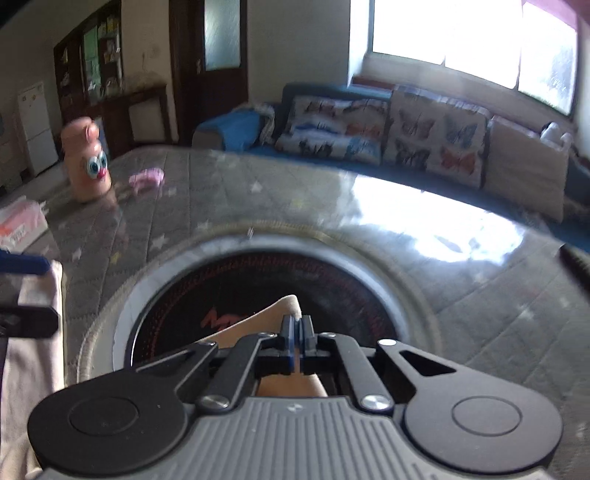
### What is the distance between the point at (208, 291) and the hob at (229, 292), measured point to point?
20 millimeters

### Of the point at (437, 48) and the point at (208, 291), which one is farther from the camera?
the point at (437, 48)

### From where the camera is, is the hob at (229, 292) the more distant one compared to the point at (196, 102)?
no

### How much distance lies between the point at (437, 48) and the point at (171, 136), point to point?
2741 millimeters

